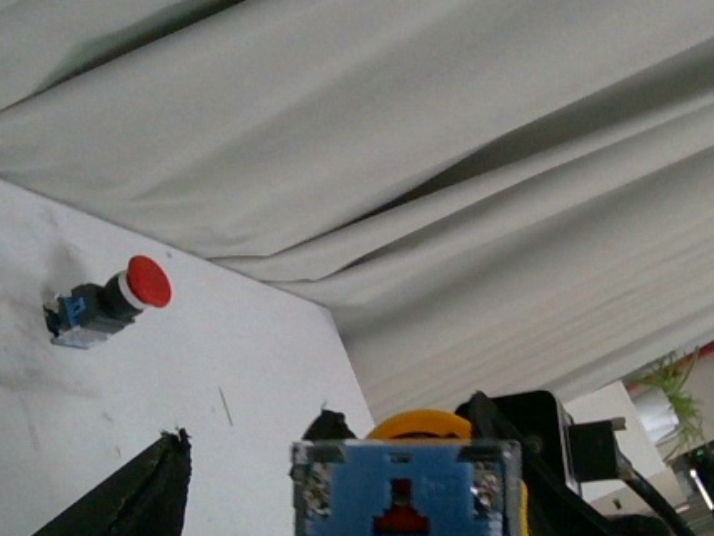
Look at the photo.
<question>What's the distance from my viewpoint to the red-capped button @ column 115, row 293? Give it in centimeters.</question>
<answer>44.0 cm</answer>
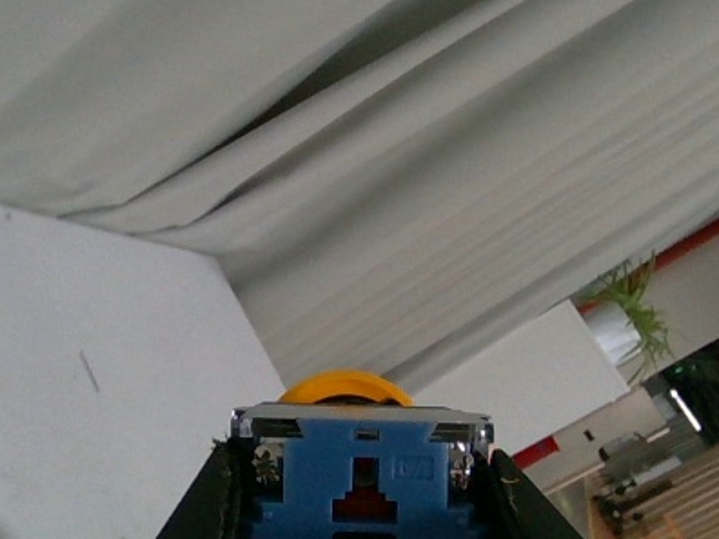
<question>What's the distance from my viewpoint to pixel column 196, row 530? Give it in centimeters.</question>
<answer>7.7 cm</answer>
